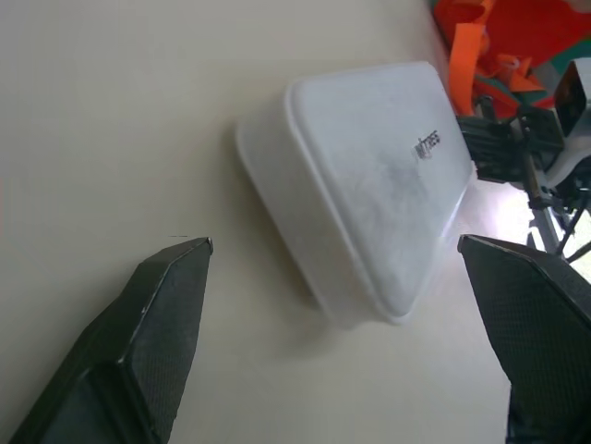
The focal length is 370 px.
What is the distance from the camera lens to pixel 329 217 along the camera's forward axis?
4.12 inches

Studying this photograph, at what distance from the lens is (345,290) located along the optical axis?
0.112 metres

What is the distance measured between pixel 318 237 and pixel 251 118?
42 millimetres

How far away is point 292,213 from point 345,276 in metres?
0.025

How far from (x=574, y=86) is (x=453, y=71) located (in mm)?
149

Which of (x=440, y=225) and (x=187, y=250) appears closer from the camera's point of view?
(x=187, y=250)

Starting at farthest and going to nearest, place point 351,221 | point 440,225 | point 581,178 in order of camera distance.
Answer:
point 581,178, point 440,225, point 351,221

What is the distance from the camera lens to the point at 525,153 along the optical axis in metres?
0.262

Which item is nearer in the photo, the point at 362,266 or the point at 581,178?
the point at 362,266

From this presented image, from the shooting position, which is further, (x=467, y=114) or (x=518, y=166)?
(x=467, y=114)

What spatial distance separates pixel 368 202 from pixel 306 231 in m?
0.021

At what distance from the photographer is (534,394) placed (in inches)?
2.72

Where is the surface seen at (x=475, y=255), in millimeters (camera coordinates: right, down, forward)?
(47, 9, 95)

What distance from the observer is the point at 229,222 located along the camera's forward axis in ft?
0.387

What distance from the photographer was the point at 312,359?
0.416 feet

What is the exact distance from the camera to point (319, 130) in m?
0.105

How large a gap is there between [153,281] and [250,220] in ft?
0.189

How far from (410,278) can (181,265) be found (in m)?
0.074

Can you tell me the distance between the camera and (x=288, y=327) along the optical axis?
123mm

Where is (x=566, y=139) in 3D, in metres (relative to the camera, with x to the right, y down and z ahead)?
(0.190, -0.059, 0.252)

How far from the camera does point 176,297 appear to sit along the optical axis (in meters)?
0.075

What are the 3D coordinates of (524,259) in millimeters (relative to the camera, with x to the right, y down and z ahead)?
(47, 7, 75)

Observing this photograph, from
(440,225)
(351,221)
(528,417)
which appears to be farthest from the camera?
(440,225)
